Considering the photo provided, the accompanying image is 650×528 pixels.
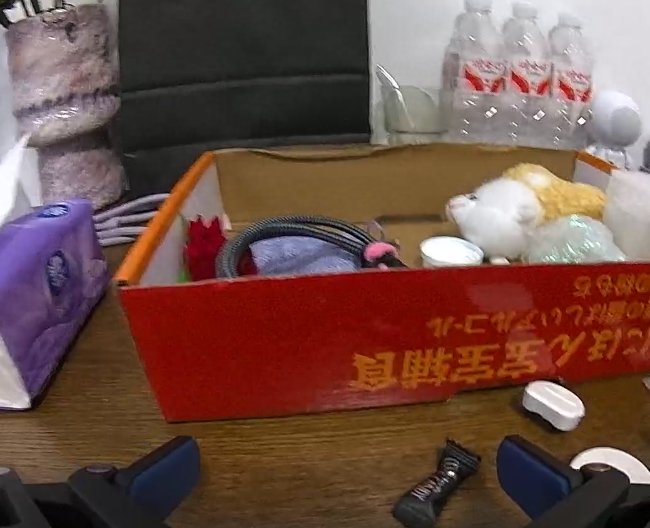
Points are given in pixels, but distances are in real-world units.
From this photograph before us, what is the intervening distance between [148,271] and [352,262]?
109 mm

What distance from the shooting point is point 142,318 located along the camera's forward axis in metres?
0.168

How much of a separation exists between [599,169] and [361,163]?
20.7 centimetres

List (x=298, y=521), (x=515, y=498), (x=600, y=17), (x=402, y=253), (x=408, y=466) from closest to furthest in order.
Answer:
1. (x=515, y=498)
2. (x=298, y=521)
3. (x=408, y=466)
4. (x=402, y=253)
5. (x=600, y=17)

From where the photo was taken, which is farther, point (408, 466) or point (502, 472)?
point (408, 466)

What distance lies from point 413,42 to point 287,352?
0.484 metres

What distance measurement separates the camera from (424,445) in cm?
17.9

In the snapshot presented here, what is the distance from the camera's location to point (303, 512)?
0.502ft

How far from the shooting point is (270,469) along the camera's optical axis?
0.564 ft

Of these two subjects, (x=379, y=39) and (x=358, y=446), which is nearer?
(x=358, y=446)

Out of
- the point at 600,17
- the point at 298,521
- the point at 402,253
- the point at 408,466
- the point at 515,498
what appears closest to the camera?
the point at 515,498

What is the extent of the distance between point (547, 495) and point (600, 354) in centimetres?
12.5

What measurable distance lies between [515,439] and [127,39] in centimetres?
47.0

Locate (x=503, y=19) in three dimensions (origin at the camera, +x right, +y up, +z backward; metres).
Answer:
(0.220, 0.322, -0.512)

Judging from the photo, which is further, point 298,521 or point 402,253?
point 402,253

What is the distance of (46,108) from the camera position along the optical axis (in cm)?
41.5

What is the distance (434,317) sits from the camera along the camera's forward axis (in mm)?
175

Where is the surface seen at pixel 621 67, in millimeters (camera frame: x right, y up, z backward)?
(416, 300, -533)

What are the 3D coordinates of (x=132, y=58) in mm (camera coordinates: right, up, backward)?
(-193, 211, -411)

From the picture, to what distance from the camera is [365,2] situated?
1.326ft

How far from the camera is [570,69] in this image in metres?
0.491

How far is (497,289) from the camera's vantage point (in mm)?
171

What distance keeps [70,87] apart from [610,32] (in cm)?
67.9
